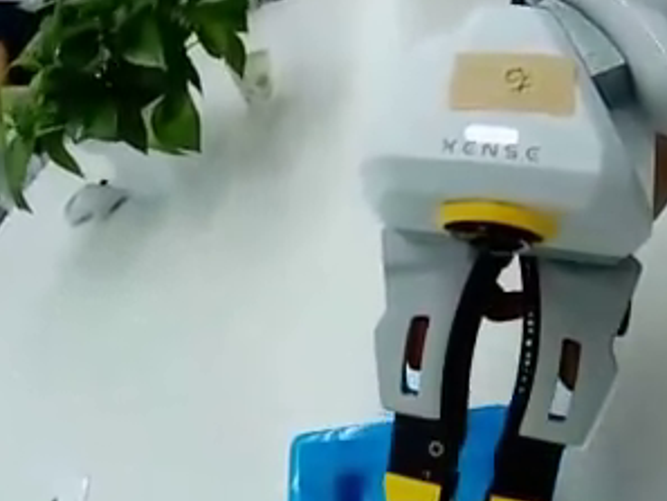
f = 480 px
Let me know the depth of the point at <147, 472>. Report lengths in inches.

12.4 in

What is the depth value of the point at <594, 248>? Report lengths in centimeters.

10.5 cm

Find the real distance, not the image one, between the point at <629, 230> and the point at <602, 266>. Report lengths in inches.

1.5 in

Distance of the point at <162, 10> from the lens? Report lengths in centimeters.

44.0 cm

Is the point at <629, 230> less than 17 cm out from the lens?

Yes

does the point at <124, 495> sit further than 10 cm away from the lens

Yes

